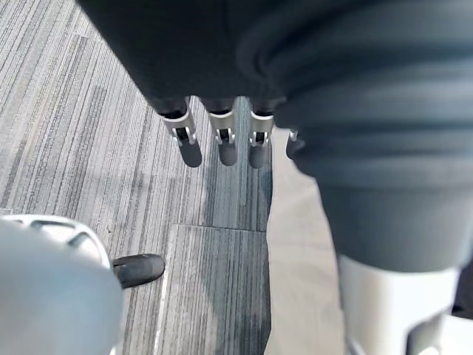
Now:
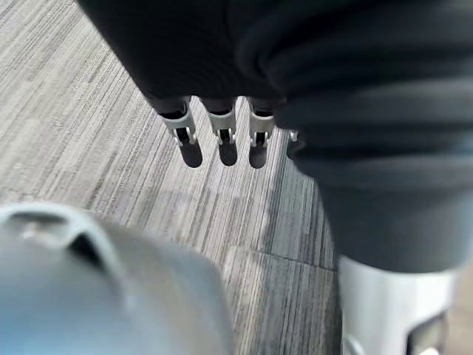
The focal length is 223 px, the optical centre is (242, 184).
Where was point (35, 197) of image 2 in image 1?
out of view
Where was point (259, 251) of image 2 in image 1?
[201, 225]
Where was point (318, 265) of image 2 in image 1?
[255, 230]
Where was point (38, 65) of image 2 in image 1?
out of view
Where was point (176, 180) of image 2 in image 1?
[102, 166]
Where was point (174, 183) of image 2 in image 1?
[100, 169]
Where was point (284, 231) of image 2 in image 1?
[222, 204]
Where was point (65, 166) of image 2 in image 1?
out of view
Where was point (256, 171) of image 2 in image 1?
hidden
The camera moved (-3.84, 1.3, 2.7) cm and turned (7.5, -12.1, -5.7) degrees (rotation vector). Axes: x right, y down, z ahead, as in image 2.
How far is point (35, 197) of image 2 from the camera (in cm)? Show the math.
Match in image 1: out of view, so can't triangulate
Estimated depth ≈ 45.4 cm
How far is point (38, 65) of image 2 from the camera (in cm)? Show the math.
Match in image 1: out of view, so can't triangulate
Estimated depth ≈ 54.1 cm
